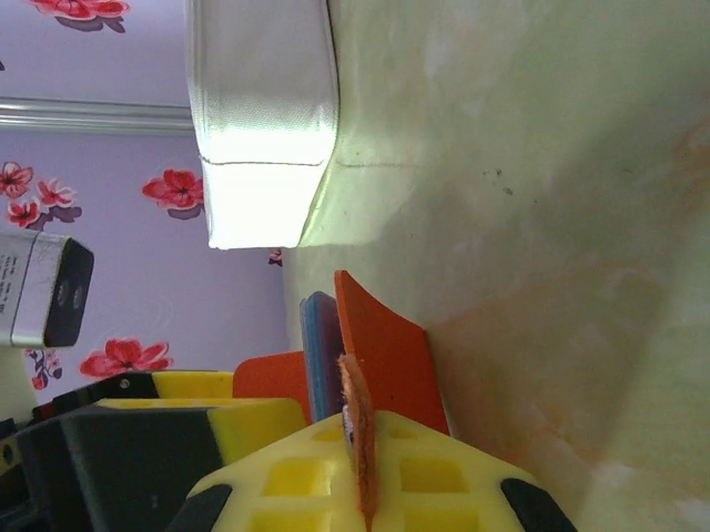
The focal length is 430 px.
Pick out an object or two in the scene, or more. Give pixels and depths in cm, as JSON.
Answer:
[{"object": "flat orange-red folding card holder", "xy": [383, 355], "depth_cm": 12.8}]

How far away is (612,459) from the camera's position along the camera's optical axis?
89 mm

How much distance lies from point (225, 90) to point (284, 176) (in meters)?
0.077

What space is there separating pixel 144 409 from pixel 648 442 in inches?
4.74

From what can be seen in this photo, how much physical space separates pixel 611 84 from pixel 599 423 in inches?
2.77

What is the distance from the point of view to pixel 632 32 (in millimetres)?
80

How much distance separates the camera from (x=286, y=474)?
71 millimetres

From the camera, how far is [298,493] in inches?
2.86

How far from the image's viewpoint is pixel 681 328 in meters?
0.074

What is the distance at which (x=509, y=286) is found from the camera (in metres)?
0.120

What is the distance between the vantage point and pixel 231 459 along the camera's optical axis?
0.120m

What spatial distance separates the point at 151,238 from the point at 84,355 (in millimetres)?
190

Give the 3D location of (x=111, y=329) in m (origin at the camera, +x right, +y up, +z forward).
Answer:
(-0.354, -0.091, 0.616)

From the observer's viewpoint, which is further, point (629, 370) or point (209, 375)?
point (209, 375)

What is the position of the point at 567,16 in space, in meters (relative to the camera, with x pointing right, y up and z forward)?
(0.047, 0.056, 0.095)

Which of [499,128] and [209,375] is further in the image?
[209,375]

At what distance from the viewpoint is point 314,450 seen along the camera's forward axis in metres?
0.074

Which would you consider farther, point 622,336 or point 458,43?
point 458,43
